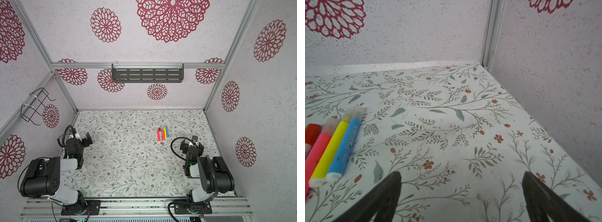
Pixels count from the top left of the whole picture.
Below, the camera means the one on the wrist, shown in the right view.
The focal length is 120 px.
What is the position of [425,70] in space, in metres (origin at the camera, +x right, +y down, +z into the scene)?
(-0.089, -0.124, 0.412)

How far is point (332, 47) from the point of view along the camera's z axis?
0.380 metres

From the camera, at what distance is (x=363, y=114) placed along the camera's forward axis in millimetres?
265

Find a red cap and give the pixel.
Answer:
(311, 132)

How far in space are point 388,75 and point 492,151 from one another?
1.158 ft

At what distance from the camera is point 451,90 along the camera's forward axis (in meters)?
0.331

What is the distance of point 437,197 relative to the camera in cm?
16.2

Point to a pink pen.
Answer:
(308, 167)

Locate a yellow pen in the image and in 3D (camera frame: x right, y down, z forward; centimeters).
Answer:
[330, 150], at (-17.7, 5.3, 19.5)

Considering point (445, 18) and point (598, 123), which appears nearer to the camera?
point (598, 123)

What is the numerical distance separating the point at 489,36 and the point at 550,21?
0.213 m

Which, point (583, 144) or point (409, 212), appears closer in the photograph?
point (409, 212)

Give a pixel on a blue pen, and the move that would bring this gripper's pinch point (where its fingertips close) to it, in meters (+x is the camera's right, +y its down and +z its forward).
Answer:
[343, 148], offset (-0.168, 0.003, 0.103)

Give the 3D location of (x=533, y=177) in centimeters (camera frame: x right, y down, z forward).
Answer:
(5.5, 4.2, 8.2)

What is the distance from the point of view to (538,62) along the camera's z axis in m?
0.292

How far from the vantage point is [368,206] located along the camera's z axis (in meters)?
0.067

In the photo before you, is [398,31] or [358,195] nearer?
[358,195]

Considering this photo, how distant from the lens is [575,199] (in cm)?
15.6

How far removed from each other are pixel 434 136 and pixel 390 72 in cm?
27.6

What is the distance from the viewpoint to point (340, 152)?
0.631 feet

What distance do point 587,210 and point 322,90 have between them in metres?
0.543
